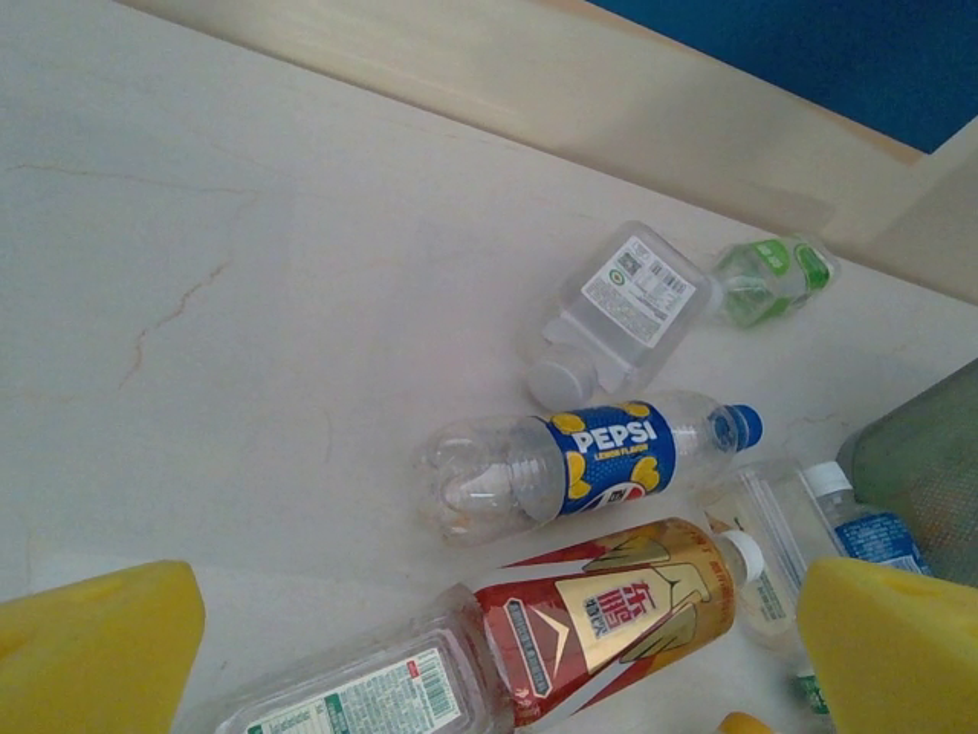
The white cap at (744, 543) would linger in the frame longest under a pan in which direction, left or right?
right
If you push the blue Pepsi label at (619, 447) sideways from its right side, as seen from the camera, does it move toward the gripper or away from the gripper?
toward the gripper
If you crop this photo from the bottom edge upward, is the white-and-green printed label at (408, 696) the last of the two to be cut away, compared with the blue Pepsi label at (619, 447)?
no
Moving a pointer rightward across the image, is the white cap at (744, 543) reached after the blue-labelled bottle at (500, 477)?
yes
From the camera's viewpoint, should the white-and-green printed label at (408, 696) be moved right or left to close the sideways gap to the blue Pepsi label at (619, 447)?
right
Which would a lidar pulse from the camera bounce back from later: the blue Pepsi label at (619, 447) or the white-and-green printed label at (408, 696)?
the blue Pepsi label
